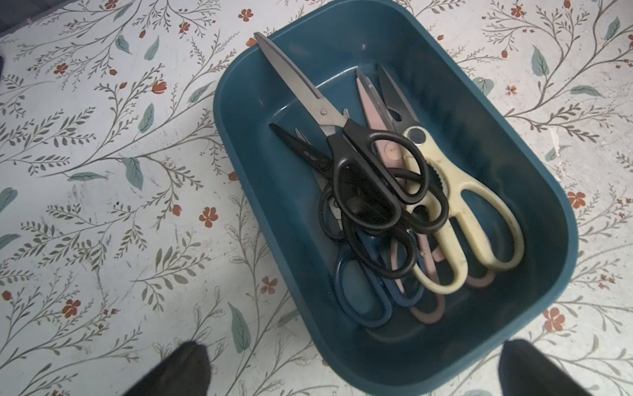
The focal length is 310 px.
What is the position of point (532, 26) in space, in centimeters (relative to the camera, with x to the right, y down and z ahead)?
(20.8, -15.5, 26.8)

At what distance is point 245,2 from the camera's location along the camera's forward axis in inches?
13.73

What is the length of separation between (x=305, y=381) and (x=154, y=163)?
0.739 ft

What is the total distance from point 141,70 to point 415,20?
0.291m

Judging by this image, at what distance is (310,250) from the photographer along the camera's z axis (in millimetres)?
246

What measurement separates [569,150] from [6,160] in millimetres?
531

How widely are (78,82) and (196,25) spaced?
0.139m

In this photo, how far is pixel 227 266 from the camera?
0.266m

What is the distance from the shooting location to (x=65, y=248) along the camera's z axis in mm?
302

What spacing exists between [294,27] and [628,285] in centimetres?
30.3

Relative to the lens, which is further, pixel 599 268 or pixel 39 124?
pixel 39 124

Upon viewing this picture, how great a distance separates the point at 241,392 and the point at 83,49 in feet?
1.256

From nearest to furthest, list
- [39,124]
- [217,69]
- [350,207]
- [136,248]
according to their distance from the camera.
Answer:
[350,207] → [136,248] → [217,69] → [39,124]

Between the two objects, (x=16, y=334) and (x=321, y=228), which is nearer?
(x=321, y=228)

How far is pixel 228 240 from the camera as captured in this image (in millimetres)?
272

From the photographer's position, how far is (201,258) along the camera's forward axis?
10.74 inches

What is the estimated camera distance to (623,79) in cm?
23.7

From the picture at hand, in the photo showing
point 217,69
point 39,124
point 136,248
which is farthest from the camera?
point 39,124

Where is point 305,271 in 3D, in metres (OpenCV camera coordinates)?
(-0.006, 0.046, 0.214)

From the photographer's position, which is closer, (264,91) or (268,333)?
(268,333)

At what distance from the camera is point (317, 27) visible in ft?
0.810

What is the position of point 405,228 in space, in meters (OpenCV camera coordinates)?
(0.063, 0.020, 0.213)

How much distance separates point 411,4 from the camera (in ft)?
0.995
